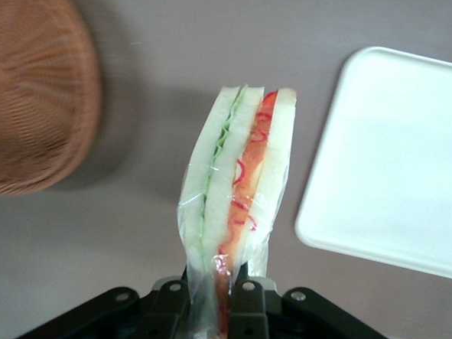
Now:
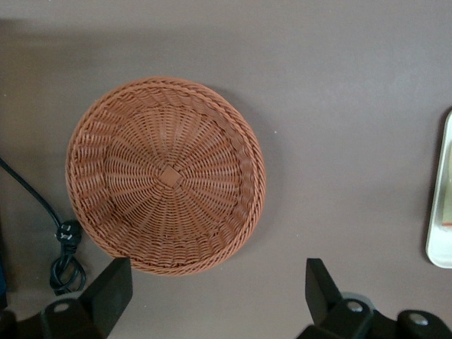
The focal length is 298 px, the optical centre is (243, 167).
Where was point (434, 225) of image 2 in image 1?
[310, 196]
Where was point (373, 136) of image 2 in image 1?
[251, 72]
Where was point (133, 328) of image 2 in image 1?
out of view
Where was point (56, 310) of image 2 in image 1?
on the gripper
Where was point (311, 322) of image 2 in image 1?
[163, 276]
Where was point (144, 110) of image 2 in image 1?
out of view
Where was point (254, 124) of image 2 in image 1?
[104, 27]
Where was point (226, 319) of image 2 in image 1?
[71, 255]
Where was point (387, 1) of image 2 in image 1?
out of view
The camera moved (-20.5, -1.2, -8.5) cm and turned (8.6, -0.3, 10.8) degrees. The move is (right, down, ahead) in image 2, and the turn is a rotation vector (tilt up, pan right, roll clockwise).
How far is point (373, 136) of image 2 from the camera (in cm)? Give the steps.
Match in image 1: (251, 72)
Lens distortion: small
Without the rotation = (251, 72) rotated by (-8.6, 0.3, -10.8) degrees = (239, 119)
Shift in x = 239 − 373 = -134 px
Pixels from centre = 239 − 243 = -4 px
Depth = (focal length × move right − pixels from centre × move ahead) / shift = (298 × (-20.5) − (-4) × (-8.5)) / (-134) = (-6109 − 34) / (-134) = -6143 / (-134) = 45.8 cm
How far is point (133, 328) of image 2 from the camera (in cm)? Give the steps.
Match in image 1: out of view, so can't triangulate
Estimated depth ≈ 54.1 cm
